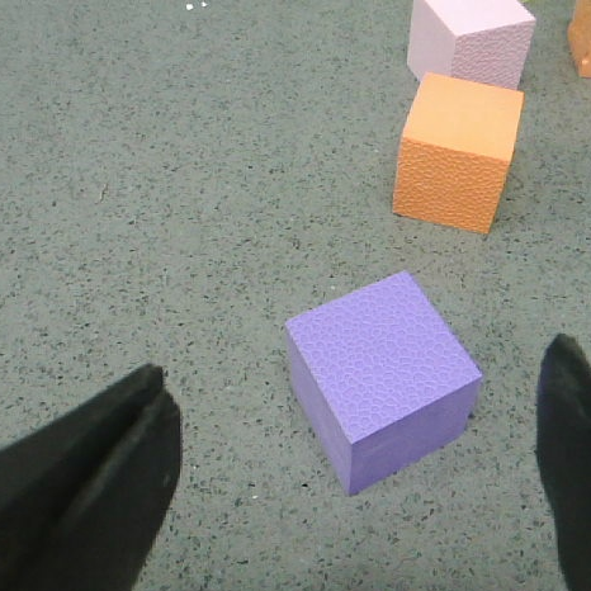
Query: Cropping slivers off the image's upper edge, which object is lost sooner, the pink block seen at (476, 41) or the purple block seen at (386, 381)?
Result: the pink block
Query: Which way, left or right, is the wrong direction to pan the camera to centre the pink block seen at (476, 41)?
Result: left
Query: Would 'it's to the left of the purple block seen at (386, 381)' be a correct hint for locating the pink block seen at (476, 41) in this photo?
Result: no
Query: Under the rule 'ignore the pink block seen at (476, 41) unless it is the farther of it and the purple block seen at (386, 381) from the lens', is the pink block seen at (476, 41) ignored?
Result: no
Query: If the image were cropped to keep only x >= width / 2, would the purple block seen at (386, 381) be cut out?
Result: no
